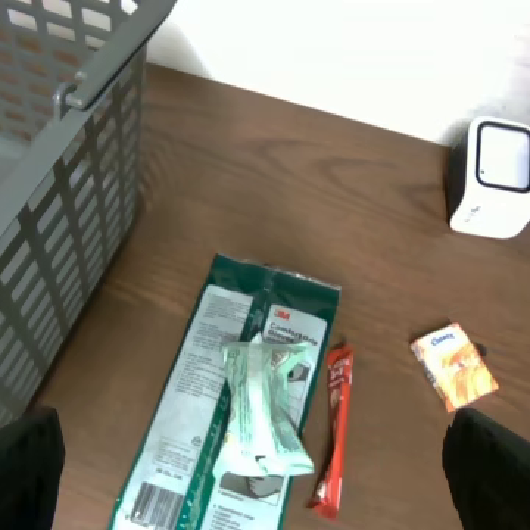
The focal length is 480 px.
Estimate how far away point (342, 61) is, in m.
0.599
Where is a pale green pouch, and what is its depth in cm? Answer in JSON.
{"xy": [262, 448], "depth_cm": 39.0}
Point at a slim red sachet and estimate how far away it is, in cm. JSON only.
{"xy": [324, 502], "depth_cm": 40.0}
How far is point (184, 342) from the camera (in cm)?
46.4
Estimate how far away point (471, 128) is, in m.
0.562
